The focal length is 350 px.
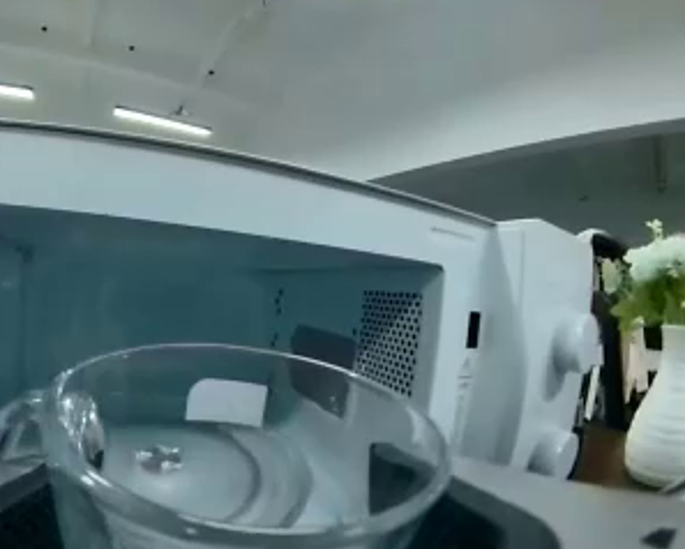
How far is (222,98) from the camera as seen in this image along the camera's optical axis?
444.9cm

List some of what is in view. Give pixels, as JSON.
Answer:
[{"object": "cup", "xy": [238, 522]}]

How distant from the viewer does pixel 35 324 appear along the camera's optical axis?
0.877 ft

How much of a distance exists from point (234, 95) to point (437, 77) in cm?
279.6

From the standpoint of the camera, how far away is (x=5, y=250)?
0.209 meters

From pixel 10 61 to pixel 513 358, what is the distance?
533.7cm

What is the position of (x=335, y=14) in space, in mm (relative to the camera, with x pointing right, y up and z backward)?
(77, 2580, -3101)

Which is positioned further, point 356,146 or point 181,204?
point 356,146

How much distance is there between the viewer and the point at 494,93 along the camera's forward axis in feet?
8.997

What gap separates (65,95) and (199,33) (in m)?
2.014

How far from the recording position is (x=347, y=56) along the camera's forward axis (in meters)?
3.697

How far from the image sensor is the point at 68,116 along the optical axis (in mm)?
3345

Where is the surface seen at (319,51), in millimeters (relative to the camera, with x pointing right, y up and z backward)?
(-138, 2538, -3657)

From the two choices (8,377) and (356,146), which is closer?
(8,377)

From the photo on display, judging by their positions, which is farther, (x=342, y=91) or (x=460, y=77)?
(x=342, y=91)

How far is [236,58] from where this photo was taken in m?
3.665

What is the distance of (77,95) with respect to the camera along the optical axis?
3.352 m

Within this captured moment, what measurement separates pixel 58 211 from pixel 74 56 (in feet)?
16.644
